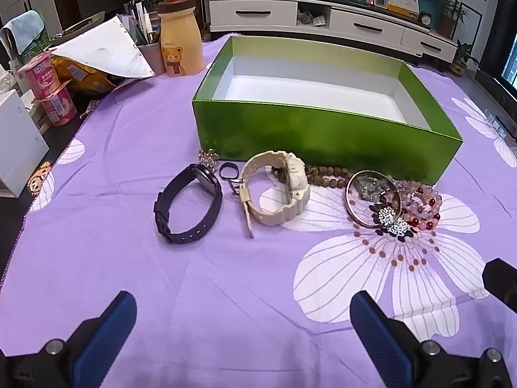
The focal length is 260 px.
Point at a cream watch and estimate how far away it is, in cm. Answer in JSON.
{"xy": [295, 168], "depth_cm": 20.8}
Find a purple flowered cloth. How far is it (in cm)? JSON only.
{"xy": [243, 384], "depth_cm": 15.5}
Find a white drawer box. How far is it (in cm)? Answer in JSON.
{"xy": [240, 11], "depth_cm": 134.9}
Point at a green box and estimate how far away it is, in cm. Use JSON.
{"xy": [339, 122], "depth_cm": 20.9}
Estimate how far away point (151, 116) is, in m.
0.326
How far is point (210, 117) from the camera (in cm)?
22.7
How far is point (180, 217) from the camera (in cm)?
23.3
